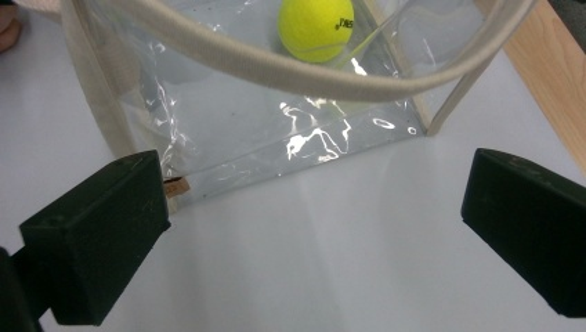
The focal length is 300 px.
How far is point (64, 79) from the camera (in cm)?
28.7
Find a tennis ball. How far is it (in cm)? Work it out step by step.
Location: (315, 21)
Endpoints: (278, 31), (351, 31)
Apparent span = 351 - 278 = 73 px
Real span: about 6.3 cm
Depth = focal length * real span / apparent span = 300 * 6.3 / 73 = 25.9 cm
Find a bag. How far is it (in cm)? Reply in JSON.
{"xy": [201, 91], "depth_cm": 28.3}
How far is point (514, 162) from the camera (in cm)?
7.7
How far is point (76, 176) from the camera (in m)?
0.262
